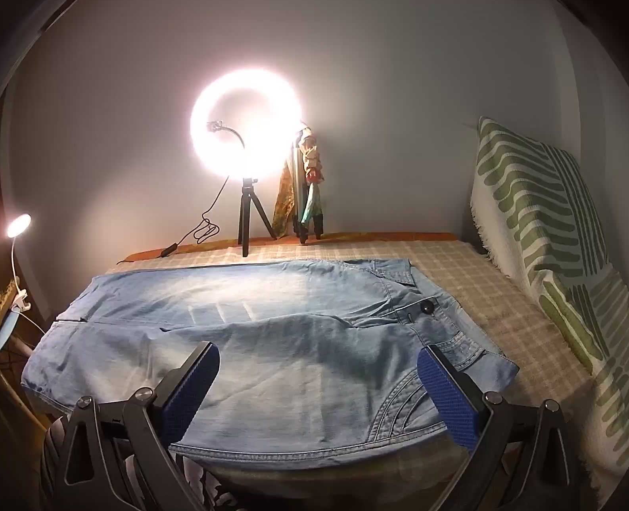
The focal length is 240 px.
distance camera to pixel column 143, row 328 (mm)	345
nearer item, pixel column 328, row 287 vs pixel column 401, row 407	pixel column 401, row 407
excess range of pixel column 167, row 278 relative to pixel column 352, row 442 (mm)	339
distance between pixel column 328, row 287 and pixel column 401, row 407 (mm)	267
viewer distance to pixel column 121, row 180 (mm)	597
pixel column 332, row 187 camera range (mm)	724
